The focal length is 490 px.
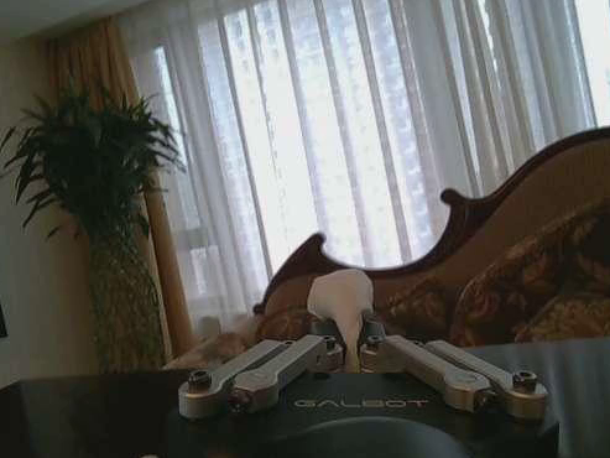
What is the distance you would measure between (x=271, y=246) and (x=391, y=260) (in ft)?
2.177

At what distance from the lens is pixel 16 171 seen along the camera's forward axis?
103.49 inches

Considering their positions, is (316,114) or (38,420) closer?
(38,420)

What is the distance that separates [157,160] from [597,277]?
1.966 m

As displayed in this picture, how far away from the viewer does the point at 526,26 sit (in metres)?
2.135

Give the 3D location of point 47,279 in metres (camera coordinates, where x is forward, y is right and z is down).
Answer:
(2.743, -1.437, 0.279)

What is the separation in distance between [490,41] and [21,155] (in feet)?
7.052

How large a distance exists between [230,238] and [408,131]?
1.148 m

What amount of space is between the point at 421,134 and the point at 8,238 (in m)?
2.194

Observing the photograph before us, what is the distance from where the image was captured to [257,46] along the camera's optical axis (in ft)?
8.458

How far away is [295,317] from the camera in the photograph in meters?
1.740

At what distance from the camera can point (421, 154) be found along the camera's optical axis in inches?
92.05

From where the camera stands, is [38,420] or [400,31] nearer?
[38,420]

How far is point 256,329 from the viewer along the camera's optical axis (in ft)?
5.958

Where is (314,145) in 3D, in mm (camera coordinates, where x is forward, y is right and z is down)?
(2520, 53, -437)

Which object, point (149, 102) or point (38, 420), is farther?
point (149, 102)

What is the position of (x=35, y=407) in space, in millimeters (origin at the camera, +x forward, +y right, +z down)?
(724, -396, 263)

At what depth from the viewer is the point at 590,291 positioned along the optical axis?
1319mm

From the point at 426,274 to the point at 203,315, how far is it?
1.588 meters

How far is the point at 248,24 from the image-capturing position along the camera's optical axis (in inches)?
101.85

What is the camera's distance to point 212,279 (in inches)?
112.36
